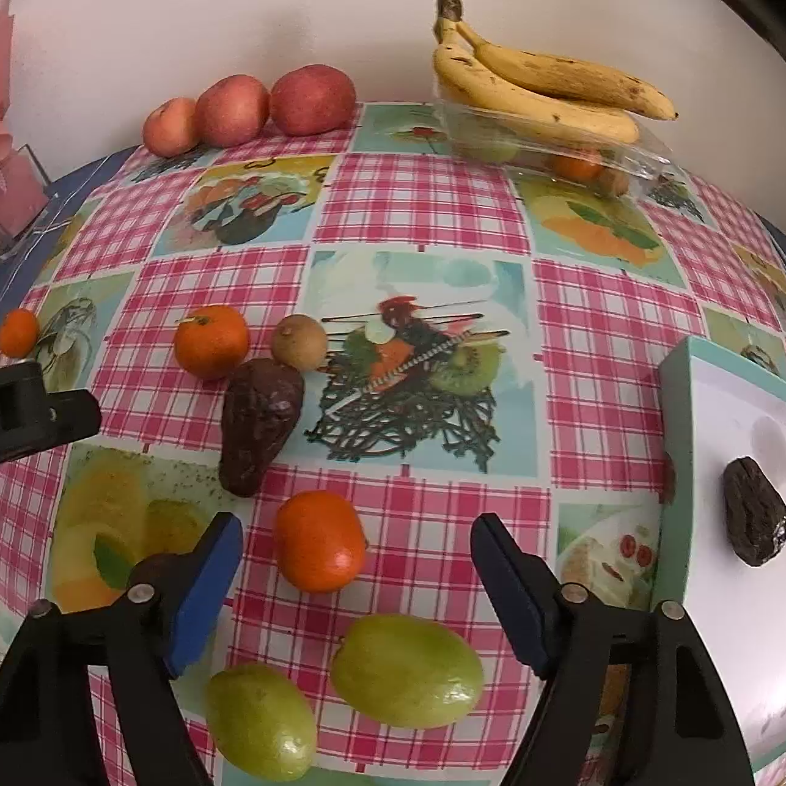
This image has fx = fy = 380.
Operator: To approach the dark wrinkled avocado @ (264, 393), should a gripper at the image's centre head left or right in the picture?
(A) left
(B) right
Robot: A
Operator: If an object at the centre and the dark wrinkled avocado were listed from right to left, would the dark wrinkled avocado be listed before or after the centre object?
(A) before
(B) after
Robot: B
